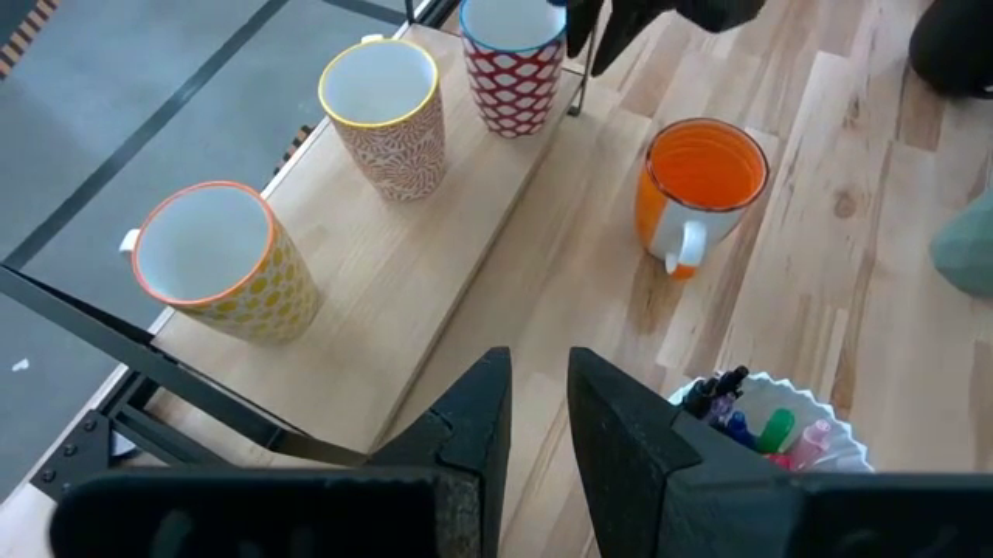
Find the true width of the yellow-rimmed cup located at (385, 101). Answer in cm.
Around 7.8 cm

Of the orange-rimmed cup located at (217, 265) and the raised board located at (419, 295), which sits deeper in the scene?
The raised board

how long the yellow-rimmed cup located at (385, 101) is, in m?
Around 0.120 m

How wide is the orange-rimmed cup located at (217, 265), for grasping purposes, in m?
Around 0.081 m

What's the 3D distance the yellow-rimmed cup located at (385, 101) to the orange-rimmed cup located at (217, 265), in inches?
Around 6.9 in

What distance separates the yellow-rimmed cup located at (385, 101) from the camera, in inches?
Around 15.4 in

